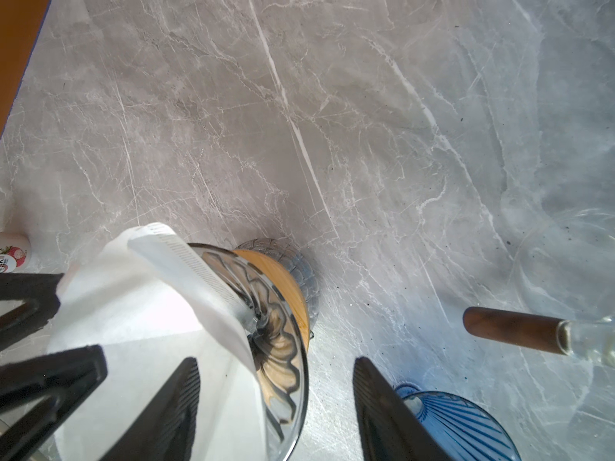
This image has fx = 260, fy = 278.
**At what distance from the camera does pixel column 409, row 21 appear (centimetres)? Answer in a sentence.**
That's 27.9 cm.

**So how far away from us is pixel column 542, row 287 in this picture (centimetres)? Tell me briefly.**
Around 25.8 cm.

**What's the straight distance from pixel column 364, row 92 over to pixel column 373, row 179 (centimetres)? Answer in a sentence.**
That's roughly 8.9 cm.

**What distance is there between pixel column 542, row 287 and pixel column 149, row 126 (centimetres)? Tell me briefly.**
Straight line: 44.5 cm.

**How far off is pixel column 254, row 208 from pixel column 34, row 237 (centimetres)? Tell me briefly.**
Close to 31.5 cm.

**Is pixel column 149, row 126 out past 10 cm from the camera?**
Yes.

